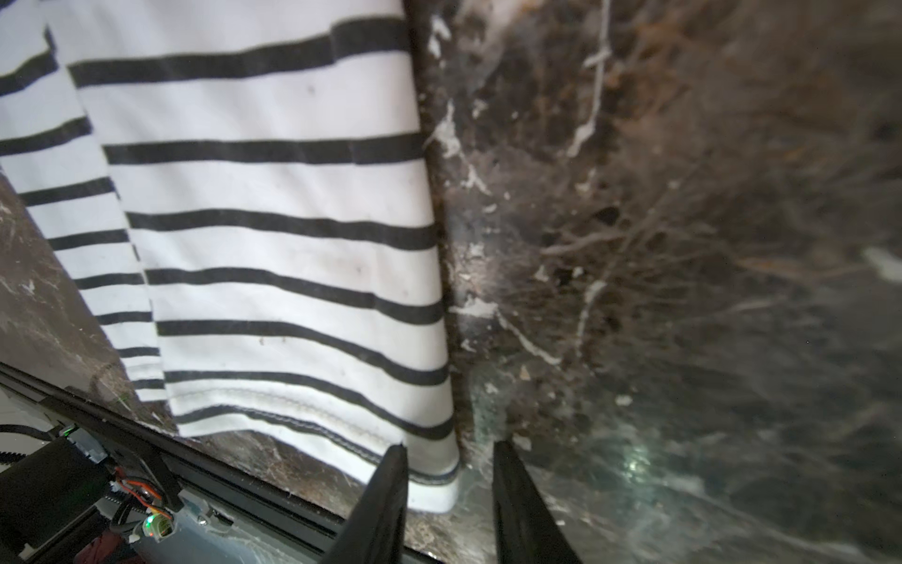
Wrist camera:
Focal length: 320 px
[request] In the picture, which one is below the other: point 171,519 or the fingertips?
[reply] point 171,519
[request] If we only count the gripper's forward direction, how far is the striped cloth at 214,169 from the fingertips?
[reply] 23 mm
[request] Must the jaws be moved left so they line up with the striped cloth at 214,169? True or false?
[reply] true
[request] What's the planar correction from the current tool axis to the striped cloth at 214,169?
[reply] 63 mm to the left; 75 mm up
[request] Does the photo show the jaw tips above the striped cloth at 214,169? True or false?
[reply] false
